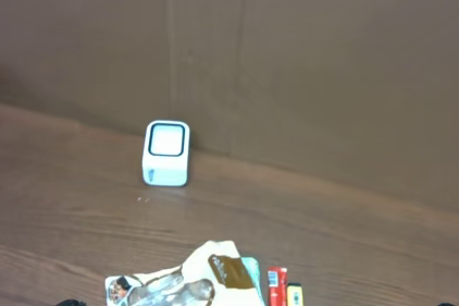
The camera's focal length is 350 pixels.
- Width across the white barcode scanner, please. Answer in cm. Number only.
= 8.8
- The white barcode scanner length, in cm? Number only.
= 14.1
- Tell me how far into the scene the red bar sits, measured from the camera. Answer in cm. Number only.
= 61.8
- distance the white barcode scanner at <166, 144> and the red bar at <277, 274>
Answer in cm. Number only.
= 35.7
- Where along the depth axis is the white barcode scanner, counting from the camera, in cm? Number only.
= 74.2
